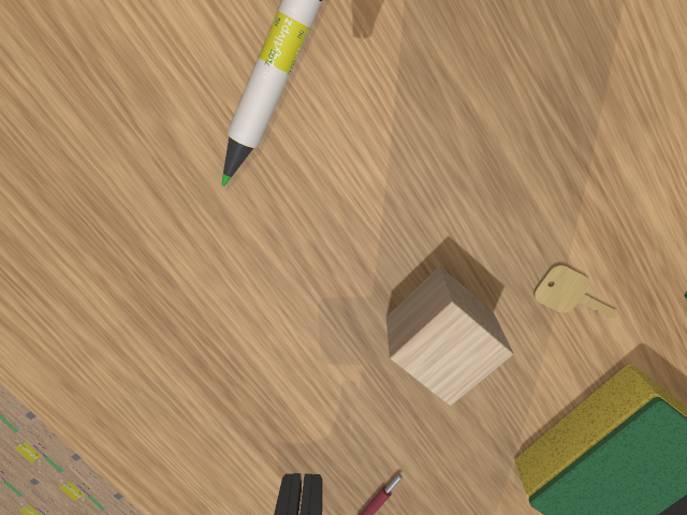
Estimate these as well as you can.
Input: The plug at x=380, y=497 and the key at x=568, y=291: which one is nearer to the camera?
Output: The key.
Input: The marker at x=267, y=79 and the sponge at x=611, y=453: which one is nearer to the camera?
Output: The marker.
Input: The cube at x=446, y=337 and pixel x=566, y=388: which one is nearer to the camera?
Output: The cube at x=446, y=337.
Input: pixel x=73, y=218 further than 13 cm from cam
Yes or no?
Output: Yes.
